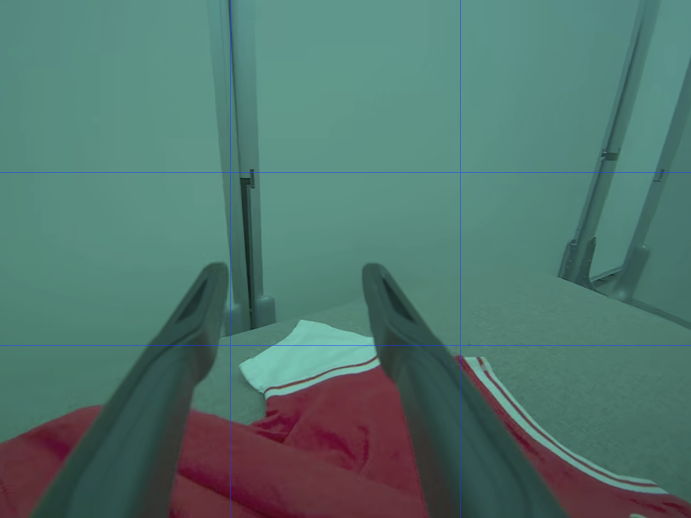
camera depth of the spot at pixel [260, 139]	58.3 centimetres
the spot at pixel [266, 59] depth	53.9 centimetres
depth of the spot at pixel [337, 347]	37.6 centimetres
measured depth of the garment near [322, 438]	25.3 centimetres
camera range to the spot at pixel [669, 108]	94.1 centimetres
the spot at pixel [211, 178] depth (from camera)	56.5 centimetres
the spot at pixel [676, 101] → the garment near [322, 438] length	120.0 centimetres
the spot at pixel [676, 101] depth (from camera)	92.1 centimetres
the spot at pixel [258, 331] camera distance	41.0 centimetres
